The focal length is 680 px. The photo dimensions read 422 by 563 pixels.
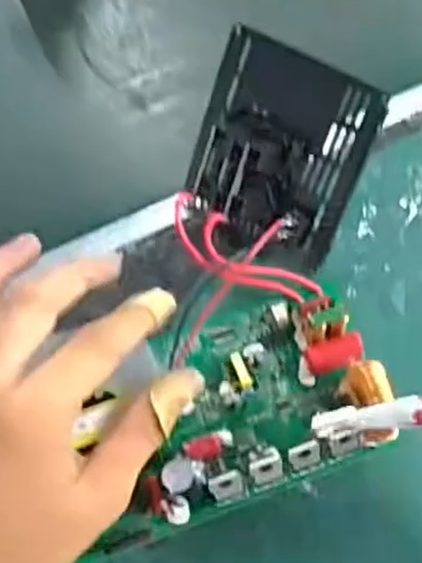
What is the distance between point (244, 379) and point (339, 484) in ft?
0.229

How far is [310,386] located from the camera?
340 millimetres

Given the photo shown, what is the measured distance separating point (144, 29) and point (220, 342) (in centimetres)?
22.5

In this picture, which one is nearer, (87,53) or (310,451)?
(310,451)

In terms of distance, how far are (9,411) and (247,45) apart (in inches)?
8.56

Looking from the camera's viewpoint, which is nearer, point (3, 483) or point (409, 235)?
point (3, 483)

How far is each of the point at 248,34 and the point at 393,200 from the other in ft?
0.377

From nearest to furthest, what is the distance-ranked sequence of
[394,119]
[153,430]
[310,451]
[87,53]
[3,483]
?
[3,483] < [153,430] < [310,451] < [394,119] < [87,53]

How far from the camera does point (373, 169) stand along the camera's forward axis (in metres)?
0.393

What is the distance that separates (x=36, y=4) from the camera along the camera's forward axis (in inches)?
19.02

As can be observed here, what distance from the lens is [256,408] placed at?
339 mm

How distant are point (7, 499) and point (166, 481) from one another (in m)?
0.066

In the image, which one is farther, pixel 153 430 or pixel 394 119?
pixel 394 119

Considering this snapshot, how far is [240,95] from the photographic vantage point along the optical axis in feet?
1.200

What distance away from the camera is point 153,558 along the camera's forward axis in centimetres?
31.6

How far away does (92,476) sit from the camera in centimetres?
26.5

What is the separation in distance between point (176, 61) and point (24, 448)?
0.292 metres

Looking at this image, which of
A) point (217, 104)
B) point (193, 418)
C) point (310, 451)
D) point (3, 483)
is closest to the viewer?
point (3, 483)

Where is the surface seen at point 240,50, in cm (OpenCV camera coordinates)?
(1.7, -11.4, 36.5)

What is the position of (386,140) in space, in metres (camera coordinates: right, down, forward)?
(0.104, -0.082, 0.407)

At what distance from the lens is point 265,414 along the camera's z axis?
1.106 ft

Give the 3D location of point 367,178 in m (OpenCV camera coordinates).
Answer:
(0.089, -0.057, 0.392)

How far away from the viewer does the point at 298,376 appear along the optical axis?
342 mm
